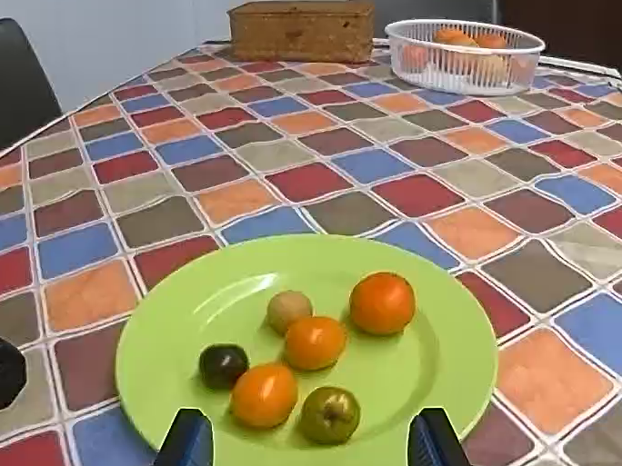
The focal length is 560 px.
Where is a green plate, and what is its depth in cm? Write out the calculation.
Position in the image: (440, 361)
Edges: (115, 367), (496, 367)
Apparent size = 496 - 115 = 381 px
Real size ≈ 21.2 cm
Depth = focal length × real size / apparent size = 560 × 21.2 / 381 = 31.2 cm
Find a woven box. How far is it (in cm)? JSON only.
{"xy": [264, 29], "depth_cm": 93.4}
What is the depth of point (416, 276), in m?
0.371
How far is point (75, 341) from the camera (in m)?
0.349
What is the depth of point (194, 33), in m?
1.990
